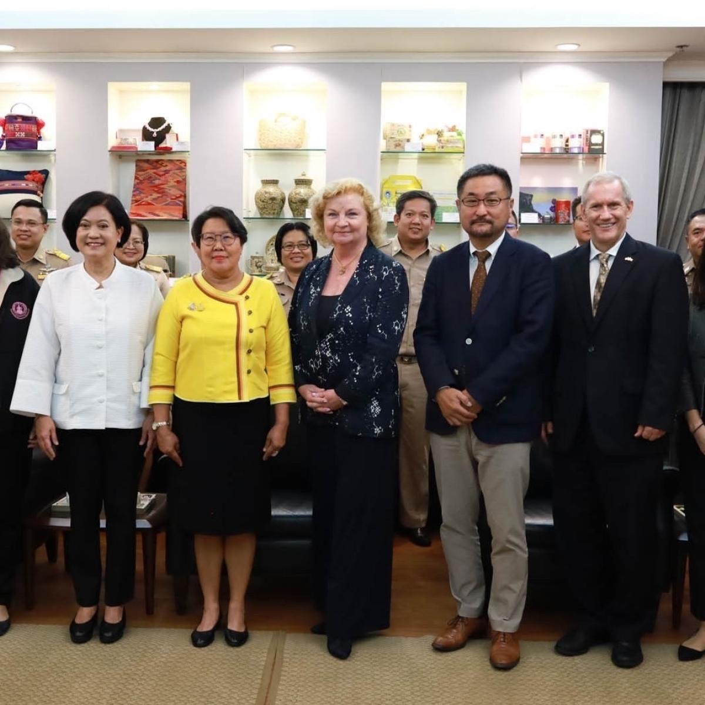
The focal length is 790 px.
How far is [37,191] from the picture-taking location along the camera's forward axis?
5.61 m

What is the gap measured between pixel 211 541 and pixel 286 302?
179cm

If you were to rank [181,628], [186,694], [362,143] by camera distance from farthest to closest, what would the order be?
[362,143] > [181,628] > [186,694]

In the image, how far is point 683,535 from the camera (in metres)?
3.08

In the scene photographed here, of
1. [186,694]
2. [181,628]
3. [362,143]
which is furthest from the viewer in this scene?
[362,143]

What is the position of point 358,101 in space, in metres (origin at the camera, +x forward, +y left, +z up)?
(5.39, -0.04, 1.71)

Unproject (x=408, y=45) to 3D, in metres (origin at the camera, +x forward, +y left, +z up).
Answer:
(5.15, -0.36, 2.00)

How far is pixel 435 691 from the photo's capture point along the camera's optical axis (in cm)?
260

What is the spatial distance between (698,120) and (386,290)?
4087mm

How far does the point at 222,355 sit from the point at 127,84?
3.54 meters

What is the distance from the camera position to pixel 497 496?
2.75m

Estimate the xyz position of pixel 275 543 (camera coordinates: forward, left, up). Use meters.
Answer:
(3.19, 0.31, -0.77)

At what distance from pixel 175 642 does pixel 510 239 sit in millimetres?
1916

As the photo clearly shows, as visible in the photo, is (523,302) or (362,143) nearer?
(523,302)

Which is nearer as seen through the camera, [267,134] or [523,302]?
[523,302]

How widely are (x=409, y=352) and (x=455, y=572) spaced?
1.41 meters

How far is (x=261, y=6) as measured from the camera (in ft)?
16.3

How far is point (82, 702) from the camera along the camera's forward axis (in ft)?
8.25

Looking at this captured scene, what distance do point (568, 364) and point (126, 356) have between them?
158 cm

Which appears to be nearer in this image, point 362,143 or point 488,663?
point 488,663

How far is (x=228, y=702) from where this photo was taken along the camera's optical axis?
2510 millimetres

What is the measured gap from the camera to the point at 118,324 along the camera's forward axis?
113 inches

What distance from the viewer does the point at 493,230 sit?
277 centimetres
